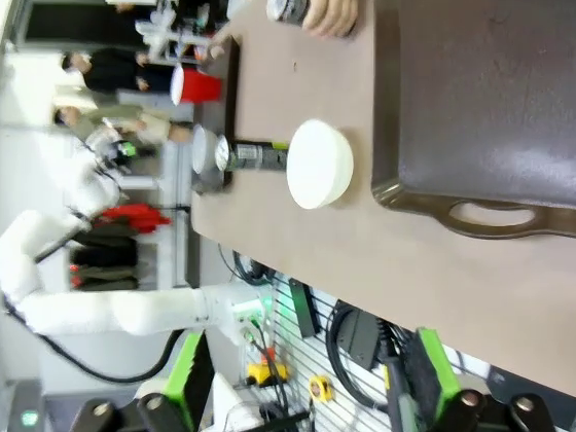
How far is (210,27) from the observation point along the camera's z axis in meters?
2.766

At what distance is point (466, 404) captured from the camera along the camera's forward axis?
83 mm

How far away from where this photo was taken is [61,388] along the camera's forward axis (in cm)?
356.8

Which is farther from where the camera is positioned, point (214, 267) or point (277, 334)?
point (214, 267)

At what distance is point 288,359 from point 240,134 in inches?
22.28

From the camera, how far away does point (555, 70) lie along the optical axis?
0.230m

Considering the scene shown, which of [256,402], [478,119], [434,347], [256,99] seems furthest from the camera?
[256,402]

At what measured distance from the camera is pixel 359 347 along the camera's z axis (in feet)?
2.136

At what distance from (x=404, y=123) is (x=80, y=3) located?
4.331 meters

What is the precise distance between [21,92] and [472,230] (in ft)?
13.861

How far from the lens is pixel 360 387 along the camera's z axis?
664mm

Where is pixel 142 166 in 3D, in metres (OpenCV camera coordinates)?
(-1.587, -0.552, 3.838)

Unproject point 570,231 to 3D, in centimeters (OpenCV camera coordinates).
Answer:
(20.3, 0.9, 21.4)

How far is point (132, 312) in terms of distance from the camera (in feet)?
2.731

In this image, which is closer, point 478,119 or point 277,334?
point 478,119

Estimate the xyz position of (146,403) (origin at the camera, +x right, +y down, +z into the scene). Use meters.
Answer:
(-0.041, 0.053, 0.092)

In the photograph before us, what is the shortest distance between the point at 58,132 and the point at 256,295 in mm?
3431

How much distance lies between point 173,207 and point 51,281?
5.434ft

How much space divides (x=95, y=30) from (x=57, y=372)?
391.0 cm

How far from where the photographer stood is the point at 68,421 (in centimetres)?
352.8

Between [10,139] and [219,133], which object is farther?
[10,139]

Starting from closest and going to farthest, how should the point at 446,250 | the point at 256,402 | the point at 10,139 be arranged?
the point at 446,250, the point at 256,402, the point at 10,139

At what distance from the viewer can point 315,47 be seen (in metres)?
0.548
